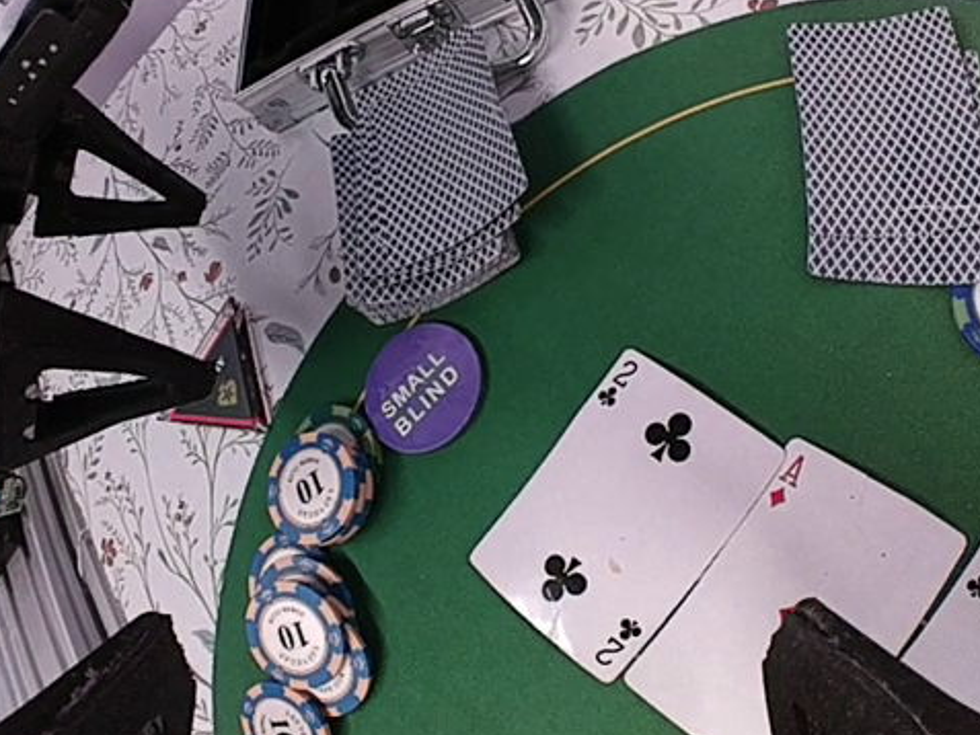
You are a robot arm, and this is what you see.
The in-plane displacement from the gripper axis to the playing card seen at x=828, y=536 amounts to 96 millimeters right and 42 millimeters down.
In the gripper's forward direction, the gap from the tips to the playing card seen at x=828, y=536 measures 59 millimeters.
